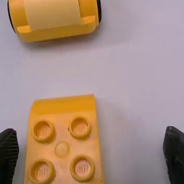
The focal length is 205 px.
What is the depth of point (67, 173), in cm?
7.9
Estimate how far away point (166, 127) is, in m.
0.108
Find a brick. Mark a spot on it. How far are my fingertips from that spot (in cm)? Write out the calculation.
Where the fingertips would meet: pixel (90, 139), depth: about 9.5 cm
Brick: pixel (62, 145), depth: about 8.4 cm
Ahead = object depth - fingertip depth = 8.4 - 9.5 = -1.1 cm
Right of the fingertips: about -1.1 cm
Down from the fingertips: about -0.1 cm
Total distance = sqrt(ahead^2 + right^2 + down^2) = sqrt((-1.1)^2 + (-1.1)^2 + (-0.1)^2) = 1.6 cm
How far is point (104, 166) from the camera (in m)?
0.099
